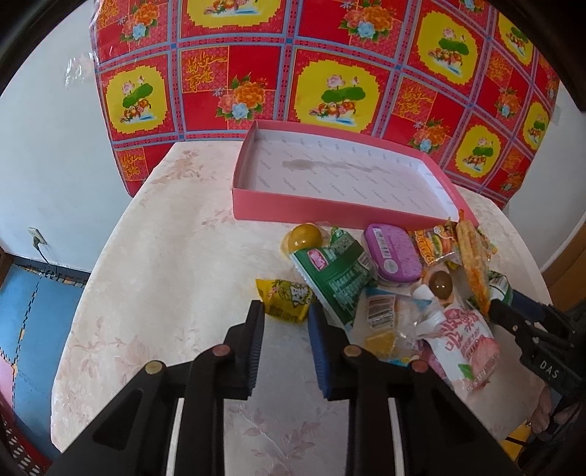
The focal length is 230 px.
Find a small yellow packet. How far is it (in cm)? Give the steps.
Pixel: (284, 298)
Edge pixels: (277, 319), (285, 280)
Size in pixels = √((285 − 277)² + (319 − 280)²) = 40 px
True size ≈ 2.4 cm
Depth = focal length × true size ÷ size in pixels = 230 × 2.4 ÷ 40 = 13.8 cm
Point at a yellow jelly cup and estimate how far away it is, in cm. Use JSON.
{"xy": [304, 236], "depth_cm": 16.9}
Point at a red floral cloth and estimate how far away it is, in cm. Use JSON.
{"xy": [330, 73], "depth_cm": 21.7}
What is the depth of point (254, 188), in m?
0.238
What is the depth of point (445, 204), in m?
0.258
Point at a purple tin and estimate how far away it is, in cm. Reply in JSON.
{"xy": [394, 253], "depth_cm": 16.8}
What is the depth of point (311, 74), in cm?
22.0
